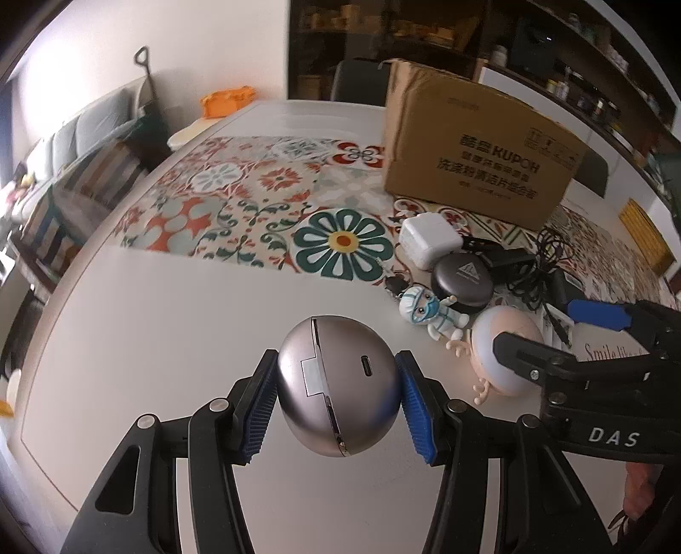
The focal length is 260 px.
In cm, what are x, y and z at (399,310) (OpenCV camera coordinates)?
(4.3, 1.4, 18.0)

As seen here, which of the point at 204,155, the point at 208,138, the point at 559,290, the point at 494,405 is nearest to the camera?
the point at 494,405

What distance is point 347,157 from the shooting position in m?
0.337

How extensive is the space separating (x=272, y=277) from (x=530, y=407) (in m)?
0.232

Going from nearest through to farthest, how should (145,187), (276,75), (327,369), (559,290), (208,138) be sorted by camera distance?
(327,369), (559,290), (145,187), (208,138), (276,75)

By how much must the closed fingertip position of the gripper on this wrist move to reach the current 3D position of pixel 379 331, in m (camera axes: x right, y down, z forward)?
(0.029, -0.006, 0.051)

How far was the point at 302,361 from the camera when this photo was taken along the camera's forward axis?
0.097 meters

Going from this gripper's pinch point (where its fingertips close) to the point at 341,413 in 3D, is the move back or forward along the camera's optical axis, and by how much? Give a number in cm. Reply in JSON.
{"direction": "back", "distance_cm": 4.5}

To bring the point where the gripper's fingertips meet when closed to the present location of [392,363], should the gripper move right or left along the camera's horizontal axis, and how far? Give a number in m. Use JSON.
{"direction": "right", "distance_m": 0.022}

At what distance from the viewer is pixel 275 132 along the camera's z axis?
39.6cm

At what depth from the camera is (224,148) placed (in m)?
0.354

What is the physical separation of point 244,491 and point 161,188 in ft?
1.175

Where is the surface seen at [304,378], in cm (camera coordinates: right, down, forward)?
(-1.2, 3.3, 9.3)

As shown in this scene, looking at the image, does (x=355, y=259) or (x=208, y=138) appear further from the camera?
(x=208, y=138)

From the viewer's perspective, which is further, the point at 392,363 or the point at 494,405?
the point at 494,405

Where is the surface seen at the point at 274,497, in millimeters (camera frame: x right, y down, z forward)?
(-36, 118, 112)

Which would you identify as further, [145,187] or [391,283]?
[145,187]

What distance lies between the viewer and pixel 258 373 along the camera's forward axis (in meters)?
0.095

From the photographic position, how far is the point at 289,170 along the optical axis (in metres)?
0.306

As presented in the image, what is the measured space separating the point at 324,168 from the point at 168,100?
1916 mm

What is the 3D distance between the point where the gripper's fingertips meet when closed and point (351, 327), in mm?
31

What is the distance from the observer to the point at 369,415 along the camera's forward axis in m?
0.087

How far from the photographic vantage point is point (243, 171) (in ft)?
0.997

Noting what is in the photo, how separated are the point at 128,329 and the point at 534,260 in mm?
373

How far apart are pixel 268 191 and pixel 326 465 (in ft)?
0.880

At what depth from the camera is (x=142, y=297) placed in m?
0.182

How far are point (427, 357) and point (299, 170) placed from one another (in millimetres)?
265
